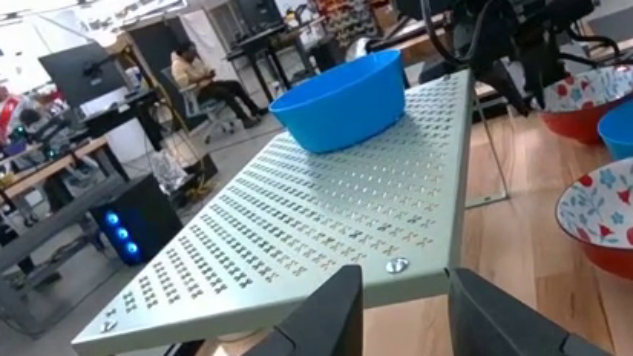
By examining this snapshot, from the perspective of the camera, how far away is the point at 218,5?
5250mm

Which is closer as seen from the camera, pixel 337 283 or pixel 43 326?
pixel 337 283

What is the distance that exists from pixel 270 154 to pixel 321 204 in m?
0.19

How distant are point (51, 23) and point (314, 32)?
246.0 centimetres

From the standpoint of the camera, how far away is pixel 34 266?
366.9 cm

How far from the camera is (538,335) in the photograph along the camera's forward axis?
6.9 centimetres

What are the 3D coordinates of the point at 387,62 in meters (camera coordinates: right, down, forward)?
(0.059, -0.094, 0.409)

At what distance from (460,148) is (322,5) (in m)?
5.04

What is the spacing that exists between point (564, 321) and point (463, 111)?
0.535ft

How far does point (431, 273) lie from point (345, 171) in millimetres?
165

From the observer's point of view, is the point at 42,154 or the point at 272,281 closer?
the point at 272,281

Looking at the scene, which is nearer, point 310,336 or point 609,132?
point 310,336

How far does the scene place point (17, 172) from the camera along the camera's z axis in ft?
11.65

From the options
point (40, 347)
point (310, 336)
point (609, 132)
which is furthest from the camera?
point (40, 347)

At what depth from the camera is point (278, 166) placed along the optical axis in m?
0.44

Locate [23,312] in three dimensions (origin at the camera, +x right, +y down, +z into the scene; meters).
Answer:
(-1.723, 0.800, 3.077)

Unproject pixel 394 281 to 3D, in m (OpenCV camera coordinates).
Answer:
(0.032, 0.042, 0.200)

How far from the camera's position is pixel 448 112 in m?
0.37

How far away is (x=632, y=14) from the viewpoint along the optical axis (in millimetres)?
2949

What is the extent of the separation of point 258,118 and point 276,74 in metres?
0.52

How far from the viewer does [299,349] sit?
0.07m

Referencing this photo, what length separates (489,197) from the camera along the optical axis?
1.694 ft

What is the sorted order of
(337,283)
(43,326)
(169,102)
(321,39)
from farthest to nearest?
1. (321,39)
2. (169,102)
3. (43,326)
4. (337,283)
